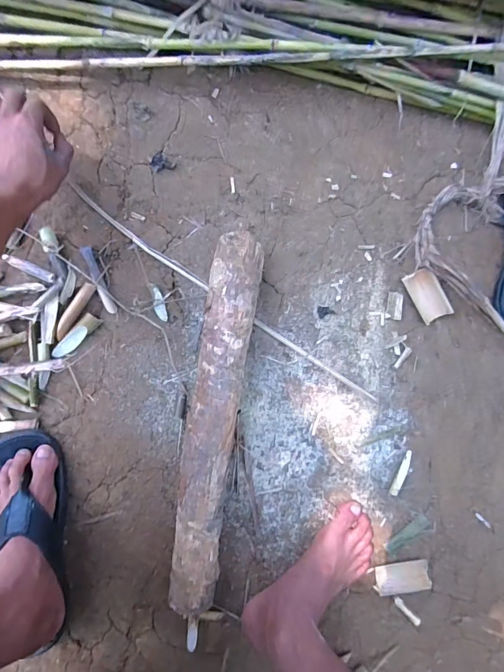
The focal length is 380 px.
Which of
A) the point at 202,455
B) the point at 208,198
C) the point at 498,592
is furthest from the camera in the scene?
the point at 498,592

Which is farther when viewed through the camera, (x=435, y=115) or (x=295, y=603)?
(x=435, y=115)

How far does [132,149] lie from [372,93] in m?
0.37

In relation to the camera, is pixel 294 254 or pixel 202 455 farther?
pixel 294 254

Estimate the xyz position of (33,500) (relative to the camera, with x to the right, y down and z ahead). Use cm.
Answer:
(-27.3, 20.5, 47.4)

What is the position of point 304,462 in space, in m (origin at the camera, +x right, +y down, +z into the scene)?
(0.079, 0.189, 0.569)

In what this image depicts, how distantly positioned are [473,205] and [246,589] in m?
0.68

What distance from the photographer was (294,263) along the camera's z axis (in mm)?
566

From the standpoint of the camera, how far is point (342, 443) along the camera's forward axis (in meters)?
0.58

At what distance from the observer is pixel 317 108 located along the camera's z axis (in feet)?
1.87

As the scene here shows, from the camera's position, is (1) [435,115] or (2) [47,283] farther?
(1) [435,115]

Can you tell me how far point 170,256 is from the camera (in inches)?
21.23

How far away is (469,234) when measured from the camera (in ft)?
1.95

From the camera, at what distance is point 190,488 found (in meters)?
0.49

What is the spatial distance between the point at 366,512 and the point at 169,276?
1.521ft

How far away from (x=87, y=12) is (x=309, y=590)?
834mm

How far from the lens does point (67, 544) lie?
52.6cm

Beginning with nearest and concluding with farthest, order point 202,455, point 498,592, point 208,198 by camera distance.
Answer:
point 202,455 → point 208,198 → point 498,592

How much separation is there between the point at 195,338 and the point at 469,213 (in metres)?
0.47

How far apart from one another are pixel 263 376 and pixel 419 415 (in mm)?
255

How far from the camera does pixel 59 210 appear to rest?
0.53 metres

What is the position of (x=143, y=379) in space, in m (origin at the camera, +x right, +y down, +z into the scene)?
(-0.154, 0.062, 0.539)

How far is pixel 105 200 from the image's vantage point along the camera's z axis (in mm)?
531
